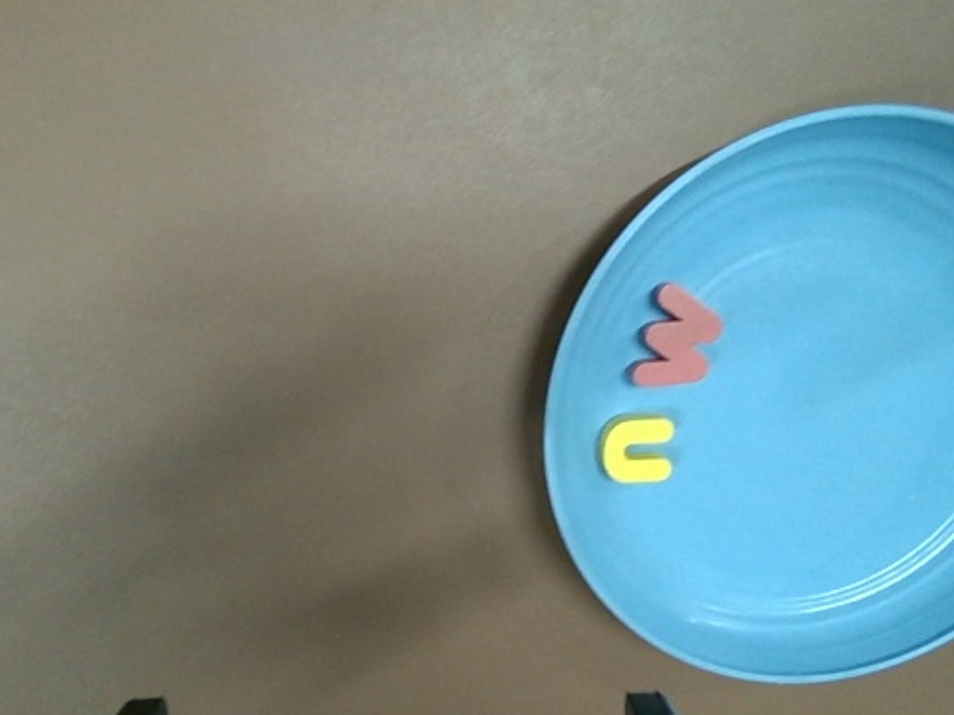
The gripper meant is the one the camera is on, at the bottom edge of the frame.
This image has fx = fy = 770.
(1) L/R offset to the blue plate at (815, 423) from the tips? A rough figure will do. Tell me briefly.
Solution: Looks like 6 in right.
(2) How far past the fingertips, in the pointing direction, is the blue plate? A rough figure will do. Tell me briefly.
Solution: Close to 5 in.
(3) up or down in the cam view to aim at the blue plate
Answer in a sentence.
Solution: Move the hand up.
